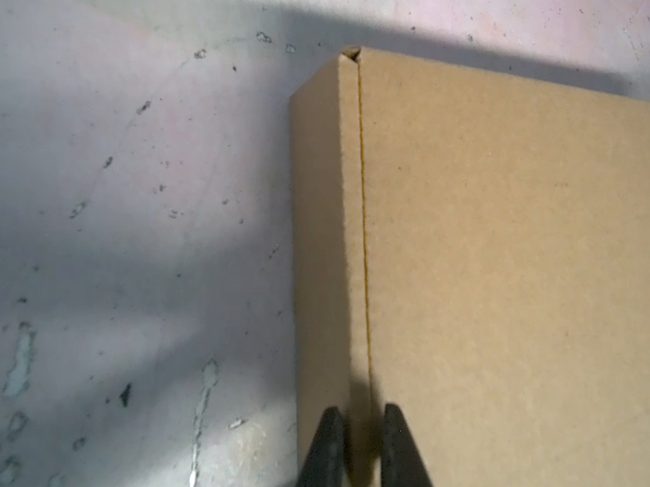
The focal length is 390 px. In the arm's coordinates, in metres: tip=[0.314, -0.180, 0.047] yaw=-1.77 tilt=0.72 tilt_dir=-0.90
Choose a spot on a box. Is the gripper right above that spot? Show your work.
Box: at (510, 262)
Going straight down, the gripper lands at: (355, 424)
Offset right in the picture ≈ 0.055 m
Offset up in the picture ≈ 0.032 m
Picture right, in the arm's axes = (cos(yaw), sin(yaw)) = (cos(-1.77), sin(-1.77)) = (-0.198, -0.980)
Picture up, in the arm's axes = (-sin(yaw), cos(yaw)) = (0.980, -0.198)
Move = offset right × picture right + offset up × picture up = 0.055 × (-0.198, -0.980) + 0.032 × (0.980, -0.198) = (0.020, -0.060) m
Target = tip + move = (0.314, -0.180) + (0.020, -0.060) = (0.334, -0.240) m
Length of the move = √(0.020² + (-0.060)²) = 0.063 m
Lined up (within 0.02 m)? 0.063 ≥ 0.02, so no
